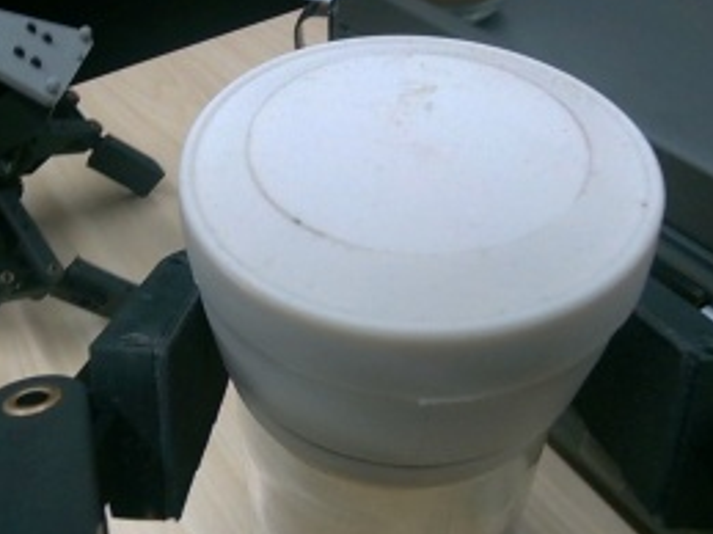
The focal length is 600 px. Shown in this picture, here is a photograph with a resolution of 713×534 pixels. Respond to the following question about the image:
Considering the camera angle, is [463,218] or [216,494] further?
[216,494]

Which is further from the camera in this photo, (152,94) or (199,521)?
(152,94)

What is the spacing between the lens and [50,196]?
0.30 meters

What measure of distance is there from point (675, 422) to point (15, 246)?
0.711ft

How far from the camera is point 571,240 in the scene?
54 mm

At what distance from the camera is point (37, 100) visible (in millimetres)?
205

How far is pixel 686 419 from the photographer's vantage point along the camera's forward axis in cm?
6.6

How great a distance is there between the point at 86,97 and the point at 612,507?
361 millimetres

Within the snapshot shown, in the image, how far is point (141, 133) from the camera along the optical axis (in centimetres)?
34.9

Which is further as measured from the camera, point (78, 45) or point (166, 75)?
point (166, 75)

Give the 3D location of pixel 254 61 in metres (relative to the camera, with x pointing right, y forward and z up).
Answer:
(-0.070, 0.403, 0.141)

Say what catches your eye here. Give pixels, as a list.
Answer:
- round clear jar [417, 317]

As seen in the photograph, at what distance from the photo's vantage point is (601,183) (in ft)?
0.19

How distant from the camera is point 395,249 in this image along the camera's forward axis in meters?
0.05

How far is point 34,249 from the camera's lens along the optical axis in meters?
0.21

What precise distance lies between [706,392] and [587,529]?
158 mm

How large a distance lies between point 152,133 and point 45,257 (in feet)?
0.50

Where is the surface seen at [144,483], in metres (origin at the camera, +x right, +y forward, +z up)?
(-0.024, 0.067, -0.024)
